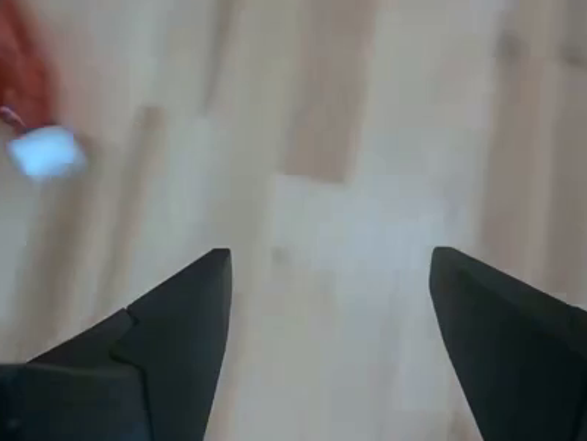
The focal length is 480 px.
The sideways correction needed to align the end effector with the white cap is 152 millimeters to the left.
To be level with the white cap, the gripper must still advance 171 millimeters.
